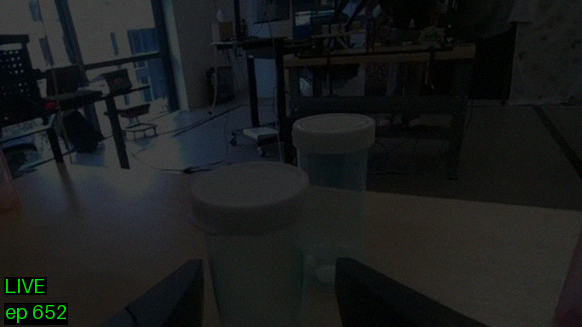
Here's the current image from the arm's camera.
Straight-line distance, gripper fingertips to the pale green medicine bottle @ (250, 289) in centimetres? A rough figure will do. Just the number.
3
